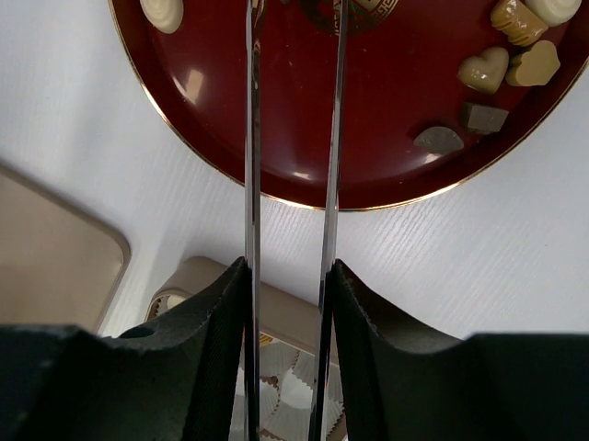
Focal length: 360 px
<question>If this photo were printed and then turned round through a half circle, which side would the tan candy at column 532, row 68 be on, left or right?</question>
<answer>left</answer>
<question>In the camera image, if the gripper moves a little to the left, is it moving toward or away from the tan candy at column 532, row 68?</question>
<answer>away from</answer>
